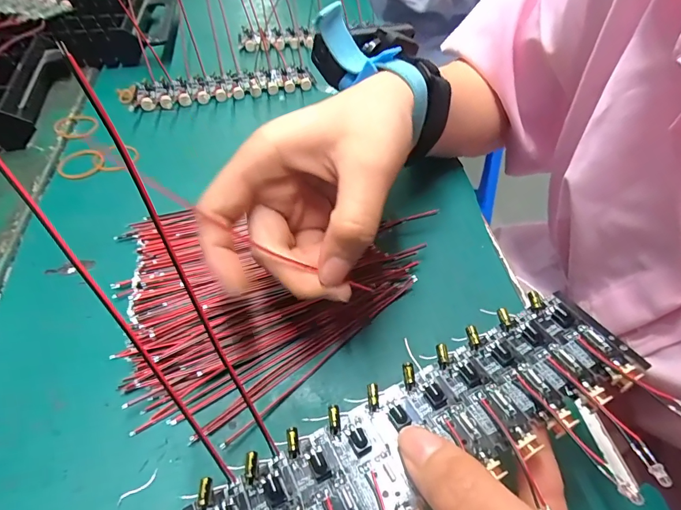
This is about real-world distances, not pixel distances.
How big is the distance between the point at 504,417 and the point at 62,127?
14.95 inches

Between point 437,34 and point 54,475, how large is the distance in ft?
2.621

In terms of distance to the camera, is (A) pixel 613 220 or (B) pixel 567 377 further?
(A) pixel 613 220

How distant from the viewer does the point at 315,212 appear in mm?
199

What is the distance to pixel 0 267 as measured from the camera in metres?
0.237

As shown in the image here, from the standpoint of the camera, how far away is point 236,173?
0.168 m

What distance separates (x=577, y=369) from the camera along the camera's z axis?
0.148m

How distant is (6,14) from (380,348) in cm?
46.7

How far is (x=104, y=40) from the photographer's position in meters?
0.382

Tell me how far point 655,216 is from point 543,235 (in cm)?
20.5

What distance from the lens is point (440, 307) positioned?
22.9 centimetres

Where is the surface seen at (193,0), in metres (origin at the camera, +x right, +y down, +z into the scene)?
(-0.238, -0.412, 0.647)

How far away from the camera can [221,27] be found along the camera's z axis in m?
0.428

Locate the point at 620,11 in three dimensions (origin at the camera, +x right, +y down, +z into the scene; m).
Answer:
(0.142, -0.123, 0.202)

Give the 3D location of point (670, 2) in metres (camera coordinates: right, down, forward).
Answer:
(0.138, -0.106, 0.167)

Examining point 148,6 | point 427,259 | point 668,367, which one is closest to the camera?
point 668,367

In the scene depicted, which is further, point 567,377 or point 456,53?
point 456,53

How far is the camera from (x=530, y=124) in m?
0.297

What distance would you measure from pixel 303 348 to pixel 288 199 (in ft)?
0.258

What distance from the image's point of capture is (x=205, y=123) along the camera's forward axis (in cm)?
33.8

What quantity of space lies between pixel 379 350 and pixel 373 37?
0.582ft

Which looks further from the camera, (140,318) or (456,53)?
(456,53)

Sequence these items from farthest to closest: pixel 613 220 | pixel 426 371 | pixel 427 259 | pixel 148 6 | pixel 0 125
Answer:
pixel 148 6, pixel 0 125, pixel 427 259, pixel 613 220, pixel 426 371
